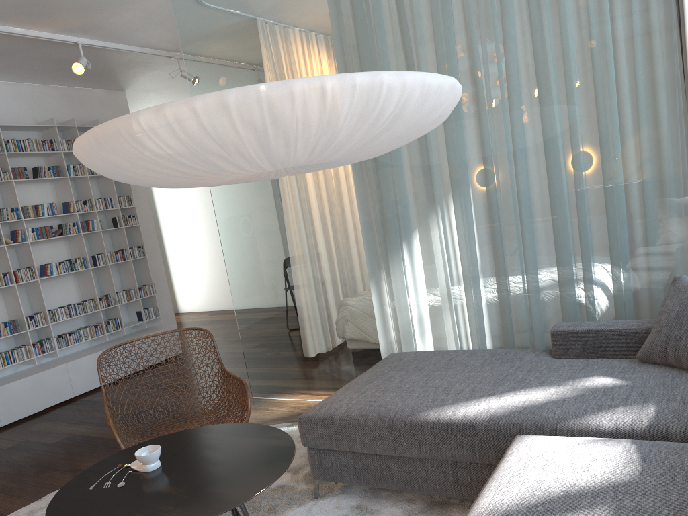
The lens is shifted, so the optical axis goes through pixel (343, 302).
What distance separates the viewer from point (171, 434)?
97.4 inches

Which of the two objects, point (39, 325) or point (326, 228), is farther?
point (39, 325)

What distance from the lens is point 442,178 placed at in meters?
3.23

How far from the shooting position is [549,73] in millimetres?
2844

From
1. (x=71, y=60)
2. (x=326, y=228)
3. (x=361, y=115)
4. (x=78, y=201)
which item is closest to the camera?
(x=361, y=115)

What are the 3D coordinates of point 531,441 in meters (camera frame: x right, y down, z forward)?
(0.62, 0.46, 1.98)

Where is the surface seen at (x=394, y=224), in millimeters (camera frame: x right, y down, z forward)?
(294, -452, 3446)

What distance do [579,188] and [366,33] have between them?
143cm

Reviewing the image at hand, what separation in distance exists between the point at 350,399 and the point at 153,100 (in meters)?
5.54

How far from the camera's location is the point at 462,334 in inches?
133

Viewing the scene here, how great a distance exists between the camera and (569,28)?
276 cm

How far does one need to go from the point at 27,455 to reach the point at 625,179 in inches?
156

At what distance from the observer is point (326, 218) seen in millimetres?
3674

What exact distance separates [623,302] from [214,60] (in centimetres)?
285

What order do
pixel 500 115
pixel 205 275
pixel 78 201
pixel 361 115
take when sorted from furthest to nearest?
1. pixel 205 275
2. pixel 78 201
3. pixel 500 115
4. pixel 361 115

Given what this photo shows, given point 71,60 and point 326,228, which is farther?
point 71,60

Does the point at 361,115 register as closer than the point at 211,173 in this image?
Yes

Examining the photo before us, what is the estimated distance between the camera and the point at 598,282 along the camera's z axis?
2.95 meters

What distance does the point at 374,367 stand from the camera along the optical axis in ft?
10.2

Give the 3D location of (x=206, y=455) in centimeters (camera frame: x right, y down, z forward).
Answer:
(-51, 56, 219)

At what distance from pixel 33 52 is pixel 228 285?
178 inches

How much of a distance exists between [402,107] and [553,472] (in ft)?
3.87

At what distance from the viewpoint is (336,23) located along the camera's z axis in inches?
131
